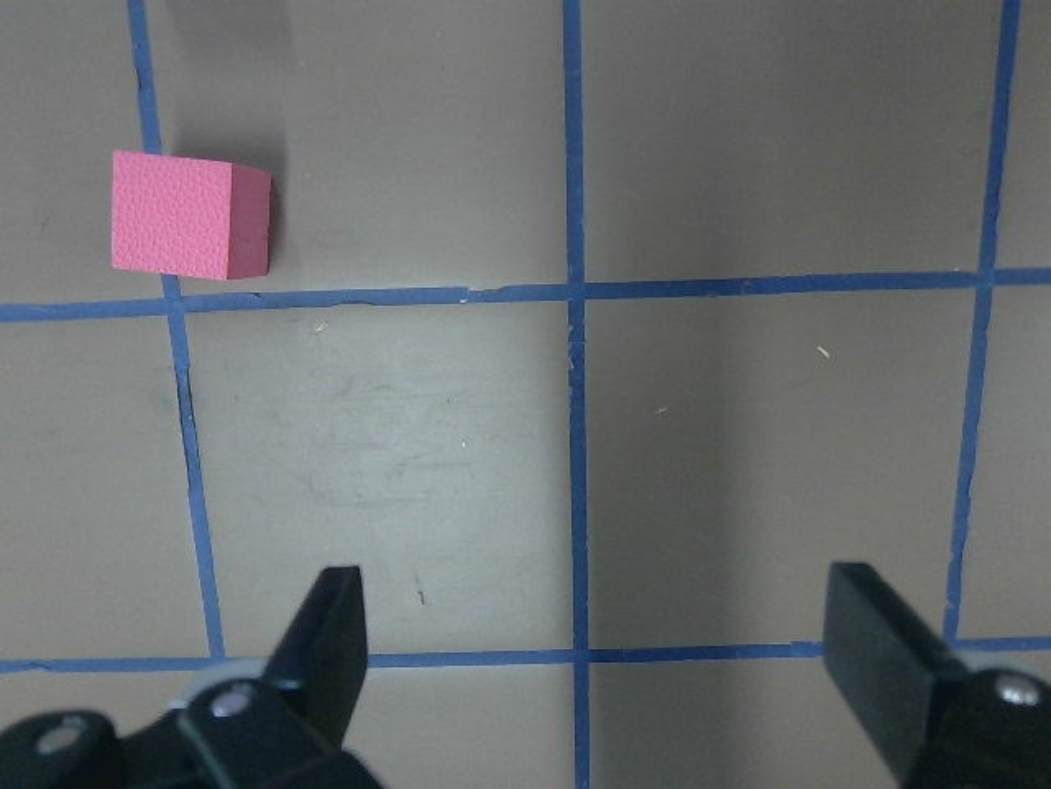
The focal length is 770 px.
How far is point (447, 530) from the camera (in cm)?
48.7
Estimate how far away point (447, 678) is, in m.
0.509
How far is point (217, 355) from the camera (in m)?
0.464
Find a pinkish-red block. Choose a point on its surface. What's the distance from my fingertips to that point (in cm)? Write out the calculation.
Where the fingertips would meet: pixel (594, 578), depth ≈ 15.9 cm
Pinkish-red block: pixel (191, 217), depth ≈ 38.7 cm
Forward = object depth - fingertip depth = 38.7 - 15.9 = 22.8 cm
Right of the fingertips ≈ -18.7 cm
Down from the fingertips ≈ -12.7 cm
Straight-line distance = sqrt(forward^2 + right^2 + down^2) = sqrt(22.8^2 + (-18.7)^2 + (-12.7)^2) = 32.1 cm
